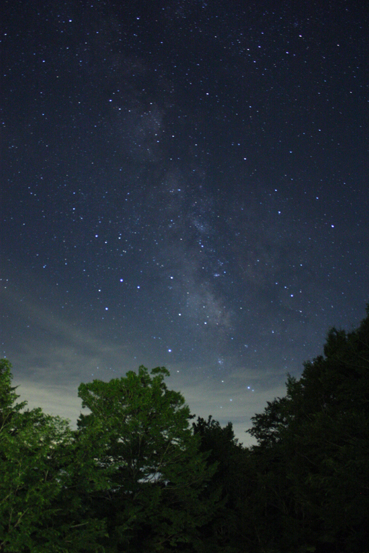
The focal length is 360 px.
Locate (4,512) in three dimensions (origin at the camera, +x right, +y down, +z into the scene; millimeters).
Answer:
(-5342, 7022, 10695)

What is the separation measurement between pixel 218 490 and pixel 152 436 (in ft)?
21.7

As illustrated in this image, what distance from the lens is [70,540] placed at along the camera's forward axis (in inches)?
478

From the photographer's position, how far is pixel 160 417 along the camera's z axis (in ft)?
68.0

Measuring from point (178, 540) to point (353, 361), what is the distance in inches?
531

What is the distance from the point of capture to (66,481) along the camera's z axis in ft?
39.7

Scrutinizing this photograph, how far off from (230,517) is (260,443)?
16869 mm

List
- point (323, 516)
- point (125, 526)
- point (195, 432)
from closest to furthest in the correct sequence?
point (125, 526), point (323, 516), point (195, 432)

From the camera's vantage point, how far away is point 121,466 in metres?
20.4

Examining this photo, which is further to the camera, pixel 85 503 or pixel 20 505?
pixel 85 503

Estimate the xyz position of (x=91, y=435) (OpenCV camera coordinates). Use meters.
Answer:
(-3.56, 6.15, 13.85)

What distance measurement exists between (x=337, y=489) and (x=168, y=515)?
891 centimetres

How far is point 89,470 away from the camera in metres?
12.7

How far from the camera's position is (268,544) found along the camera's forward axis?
2243 centimetres

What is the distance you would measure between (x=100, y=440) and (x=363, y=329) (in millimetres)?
17306

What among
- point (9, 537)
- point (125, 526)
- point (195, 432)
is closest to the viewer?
point (9, 537)

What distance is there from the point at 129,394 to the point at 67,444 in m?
8.33

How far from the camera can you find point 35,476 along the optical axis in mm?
11540

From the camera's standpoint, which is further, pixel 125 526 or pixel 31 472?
pixel 125 526

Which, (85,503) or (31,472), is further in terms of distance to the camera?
(85,503)

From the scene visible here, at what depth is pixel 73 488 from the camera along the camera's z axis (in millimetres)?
13748

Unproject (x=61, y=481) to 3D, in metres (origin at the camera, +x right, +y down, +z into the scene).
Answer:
(-4.11, 6.89, 12.08)

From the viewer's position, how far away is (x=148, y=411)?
21.1 meters
